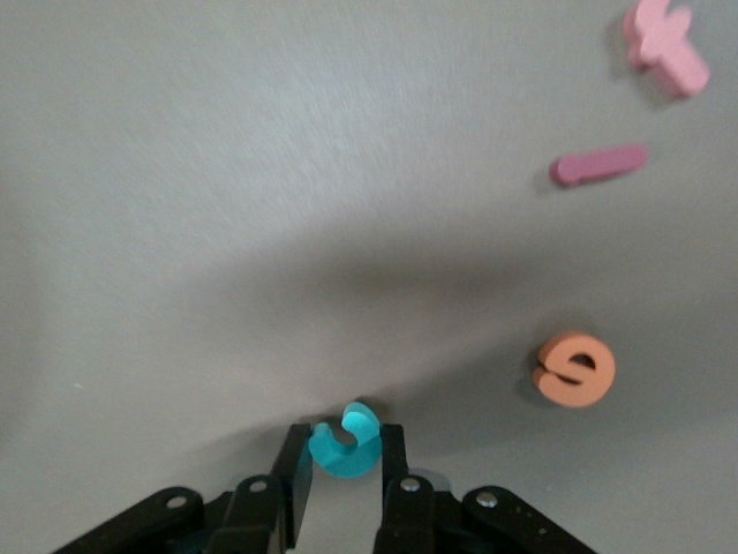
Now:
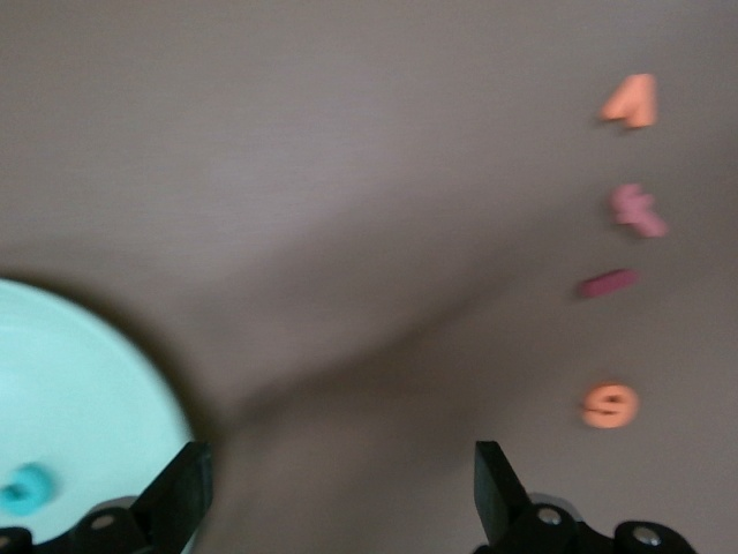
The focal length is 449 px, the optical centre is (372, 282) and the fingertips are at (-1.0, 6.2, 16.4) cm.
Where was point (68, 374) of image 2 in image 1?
out of view
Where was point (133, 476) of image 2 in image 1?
out of view
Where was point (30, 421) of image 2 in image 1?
out of view
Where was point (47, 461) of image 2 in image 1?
out of view
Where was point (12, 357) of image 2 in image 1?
out of view
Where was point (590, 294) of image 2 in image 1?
[572, 182]
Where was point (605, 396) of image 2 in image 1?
[572, 354]
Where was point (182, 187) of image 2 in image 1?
out of view
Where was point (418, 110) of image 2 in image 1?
out of view
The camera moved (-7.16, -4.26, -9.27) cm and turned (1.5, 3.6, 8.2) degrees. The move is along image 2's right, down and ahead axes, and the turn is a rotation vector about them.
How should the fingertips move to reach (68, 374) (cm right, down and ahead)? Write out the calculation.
Match in image 1: out of view, so can't triangulate
Estimated depth: about 21.3 cm
Right of the camera: about -14.6 cm
Down from the camera: about 4.4 cm
Offset = (right, down, depth) - fingertips = (-14.6, 4.4, 21.3) - (-1.0, 6.2, 16.4) = (-13.6, -1.8, 4.9) cm
Between the fingers? no
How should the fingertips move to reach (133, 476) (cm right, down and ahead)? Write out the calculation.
Match in image 1: out of view, so can't triangulate
Estimated depth: about 22.4 cm
Right of the camera: about -12.1 cm
Down from the camera: about 9.8 cm
Offset = (right, down, depth) - fingertips = (-12.1, 9.8, 22.4) - (-1.0, 6.2, 16.4) = (-11.1, 3.6, 6.0) cm
Between the fingers? no
